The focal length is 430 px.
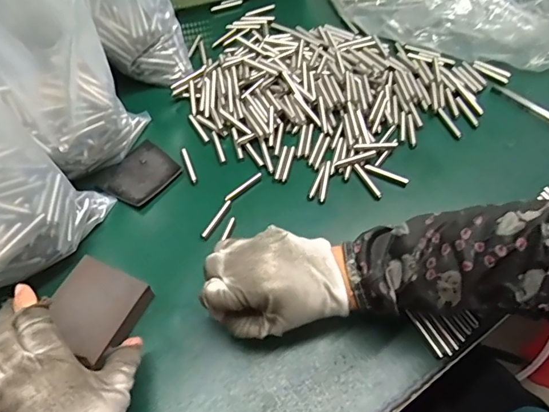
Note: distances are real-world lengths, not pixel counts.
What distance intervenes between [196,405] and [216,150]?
0.876 ft

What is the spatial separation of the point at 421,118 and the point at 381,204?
0.450ft

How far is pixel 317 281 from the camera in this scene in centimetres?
33.6

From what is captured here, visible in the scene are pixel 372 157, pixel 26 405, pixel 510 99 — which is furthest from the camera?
pixel 510 99

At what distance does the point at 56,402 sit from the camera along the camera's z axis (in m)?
0.27

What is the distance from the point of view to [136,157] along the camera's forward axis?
490 millimetres

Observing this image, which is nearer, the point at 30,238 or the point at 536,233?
the point at 536,233

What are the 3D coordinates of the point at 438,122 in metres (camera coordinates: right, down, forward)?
(0.198, -0.100, 0.521)

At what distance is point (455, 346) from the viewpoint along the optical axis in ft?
1.20

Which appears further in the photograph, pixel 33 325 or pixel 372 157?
pixel 372 157

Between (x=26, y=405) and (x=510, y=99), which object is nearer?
(x=26, y=405)

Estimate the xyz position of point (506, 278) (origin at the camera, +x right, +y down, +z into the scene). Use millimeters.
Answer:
(159, 49, 293)

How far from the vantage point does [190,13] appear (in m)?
0.66

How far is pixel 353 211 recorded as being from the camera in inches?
17.66

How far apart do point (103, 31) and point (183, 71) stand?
0.346 ft

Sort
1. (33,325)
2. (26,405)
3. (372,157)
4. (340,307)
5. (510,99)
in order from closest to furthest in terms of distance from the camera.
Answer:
1. (26,405)
2. (33,325)
3. (340,307)
4. (372,157)
5. (510,99)

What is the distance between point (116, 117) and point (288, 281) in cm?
26.0

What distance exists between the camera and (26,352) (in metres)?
0.29

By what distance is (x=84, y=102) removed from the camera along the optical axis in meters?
0.42

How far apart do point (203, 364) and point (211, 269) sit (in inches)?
3.57

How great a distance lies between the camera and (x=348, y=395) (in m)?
0.35

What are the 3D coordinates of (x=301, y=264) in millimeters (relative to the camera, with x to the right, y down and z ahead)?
(21, 46, 337)

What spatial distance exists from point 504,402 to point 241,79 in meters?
0.49
